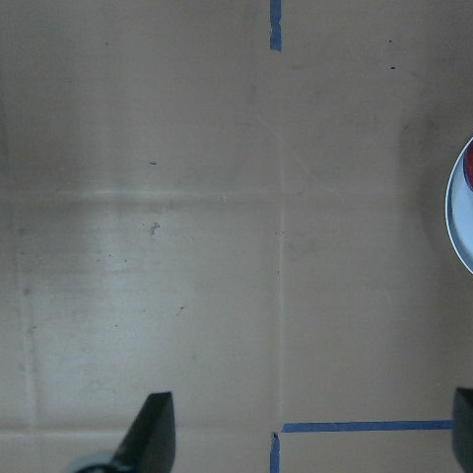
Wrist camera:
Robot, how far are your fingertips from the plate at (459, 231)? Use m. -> 0.325 metres.
